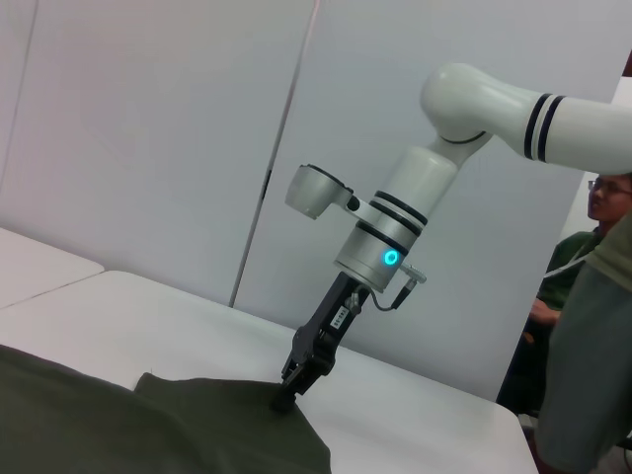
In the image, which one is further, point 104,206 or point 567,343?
point 567,343

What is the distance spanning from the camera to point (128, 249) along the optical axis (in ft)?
2.86

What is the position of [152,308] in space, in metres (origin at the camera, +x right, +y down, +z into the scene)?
(-0.198, 0.086, 0.762)

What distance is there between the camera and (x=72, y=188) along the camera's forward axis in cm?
87.3

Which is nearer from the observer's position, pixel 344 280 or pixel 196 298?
pixel 344 280

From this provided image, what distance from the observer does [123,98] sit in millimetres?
836

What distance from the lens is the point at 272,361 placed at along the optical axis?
70.8cm

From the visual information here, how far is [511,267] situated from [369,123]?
0.26 metres

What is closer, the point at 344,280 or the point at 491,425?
the point at 344,280

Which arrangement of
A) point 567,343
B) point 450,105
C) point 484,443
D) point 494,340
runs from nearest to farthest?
point 450,105 → point 484,443 → point 494,340 → point 567,343

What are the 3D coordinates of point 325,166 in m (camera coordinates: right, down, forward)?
(0.021, -0.099, 0.800)

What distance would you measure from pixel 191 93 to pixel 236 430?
474mm

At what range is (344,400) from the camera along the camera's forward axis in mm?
662

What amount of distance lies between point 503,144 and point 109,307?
20.56 inches

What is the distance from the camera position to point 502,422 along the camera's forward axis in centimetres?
73.2

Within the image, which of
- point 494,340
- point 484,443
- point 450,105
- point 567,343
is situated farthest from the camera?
point 567,343

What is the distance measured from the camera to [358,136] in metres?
0.79

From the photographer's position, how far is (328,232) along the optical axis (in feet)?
2.67

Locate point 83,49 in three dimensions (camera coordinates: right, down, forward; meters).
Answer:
(-0.311, -0.263, 0.836)

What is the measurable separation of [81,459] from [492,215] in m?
0.56

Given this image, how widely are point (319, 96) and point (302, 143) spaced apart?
65 mm

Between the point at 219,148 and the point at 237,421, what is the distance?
0.40m

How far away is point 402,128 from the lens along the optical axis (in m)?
0.77
